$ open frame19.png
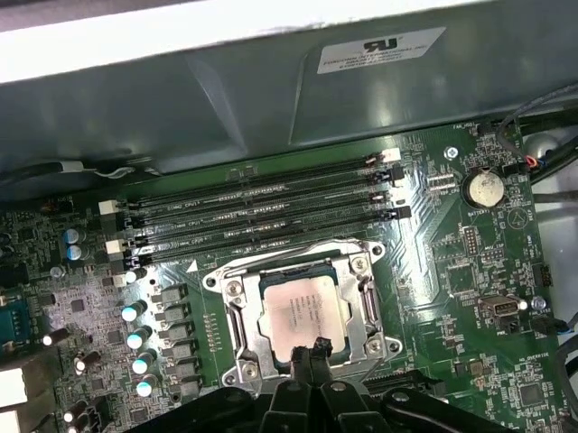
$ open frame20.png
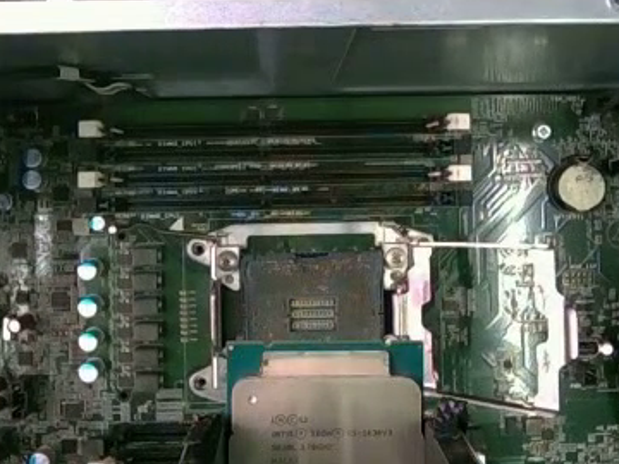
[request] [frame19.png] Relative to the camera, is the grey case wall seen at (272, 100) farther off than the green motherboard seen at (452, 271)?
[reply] no
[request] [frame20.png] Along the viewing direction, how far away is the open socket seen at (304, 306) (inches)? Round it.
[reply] 11
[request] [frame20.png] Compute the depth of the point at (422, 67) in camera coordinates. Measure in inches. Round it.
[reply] 9
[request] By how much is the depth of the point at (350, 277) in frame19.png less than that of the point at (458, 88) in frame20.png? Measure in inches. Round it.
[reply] 3
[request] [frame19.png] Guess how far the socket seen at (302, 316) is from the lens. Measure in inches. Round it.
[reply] 8
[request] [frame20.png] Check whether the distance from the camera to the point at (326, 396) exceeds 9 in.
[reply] no
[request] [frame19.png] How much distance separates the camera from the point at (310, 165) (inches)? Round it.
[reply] 8
